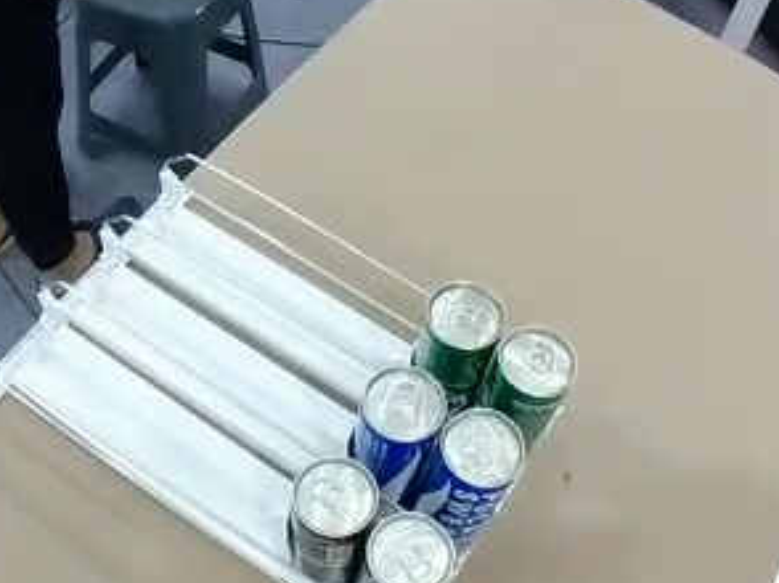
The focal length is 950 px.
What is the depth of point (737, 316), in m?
0.79
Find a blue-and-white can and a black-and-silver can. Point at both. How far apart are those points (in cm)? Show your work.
Blue-and-white can: pixel (404, 412), depth ≈ 56.9 cm
Black-and-silver can: pixel (337, 496), depth ≈ 56.4 cm
Difference across the image ≈ 6.4 cm
Depth difference = 56.9 - 56.4 = 0.5 cm
Total distance = √(difference across the image² + depth difference²) = √(6.4² + 0.5²) = 6.4 cm
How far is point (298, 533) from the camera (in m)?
0.58
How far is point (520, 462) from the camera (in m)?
0.56
